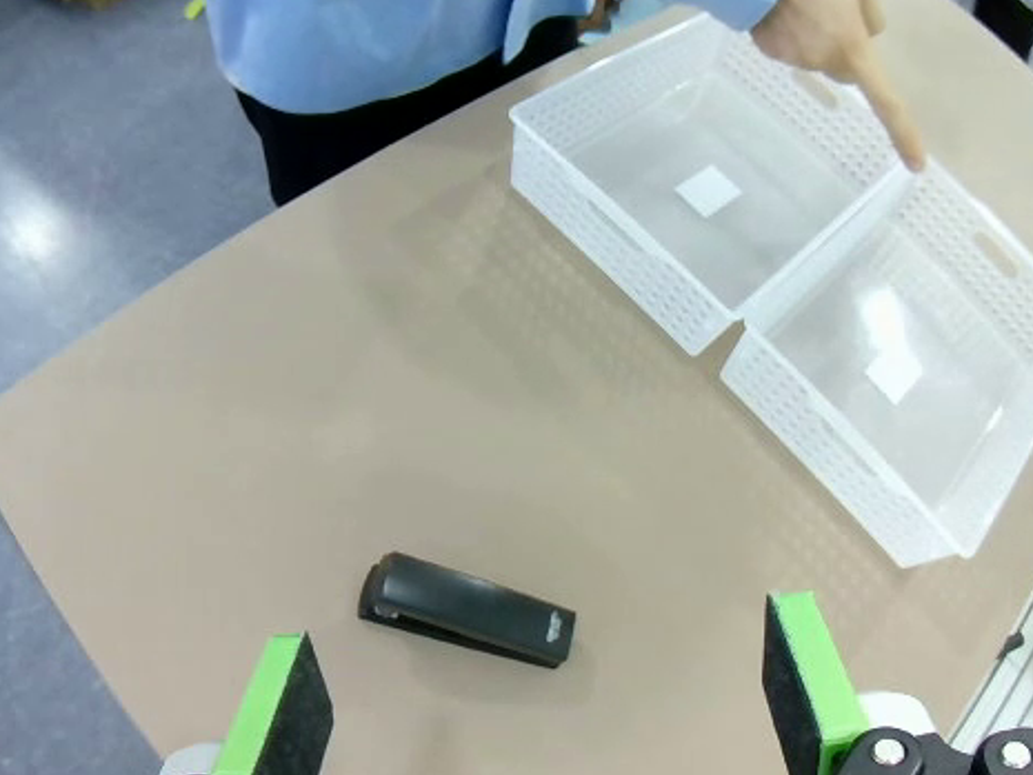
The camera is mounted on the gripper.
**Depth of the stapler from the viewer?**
41.2 cm

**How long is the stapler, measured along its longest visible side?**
11.7 cm

